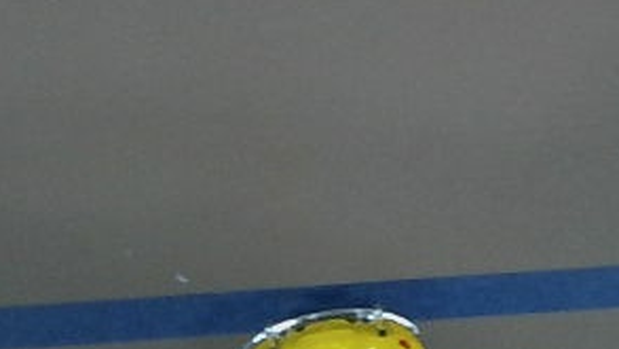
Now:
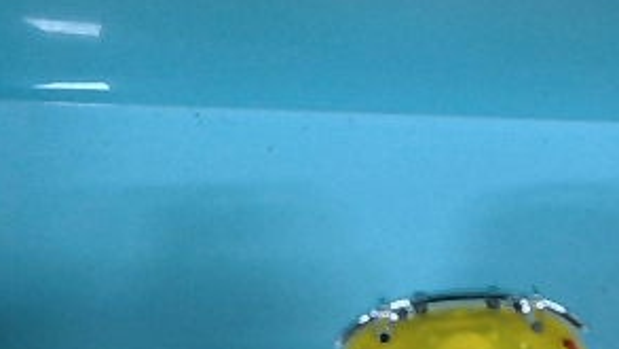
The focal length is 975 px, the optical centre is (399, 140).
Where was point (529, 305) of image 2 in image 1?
moved
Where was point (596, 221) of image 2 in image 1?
out of view
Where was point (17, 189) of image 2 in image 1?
out of view
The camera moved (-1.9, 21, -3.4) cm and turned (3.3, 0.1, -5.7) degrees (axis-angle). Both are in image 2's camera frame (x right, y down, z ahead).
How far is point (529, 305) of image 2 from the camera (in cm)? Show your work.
Same point in image 1: it moved, so can't triangulate
Depth ≈ 14.7 cm
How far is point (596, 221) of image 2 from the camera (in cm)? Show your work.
Same point in image 1: out of view, so can't triangulate
Depth ≈ 23.3 cm
